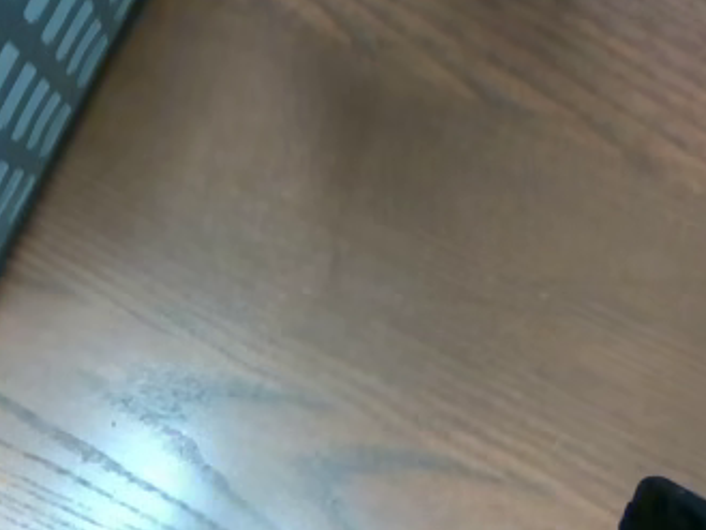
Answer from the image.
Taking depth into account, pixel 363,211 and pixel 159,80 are thirteen centimetres apart.
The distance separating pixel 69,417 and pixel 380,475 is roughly seventeen centimetres.
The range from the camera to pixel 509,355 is thirty-eight centimetres.
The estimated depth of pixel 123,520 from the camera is thirty-six centimetres.
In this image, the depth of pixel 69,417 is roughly thirty-six centimetres.
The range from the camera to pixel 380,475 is thirty-seven centimetres.
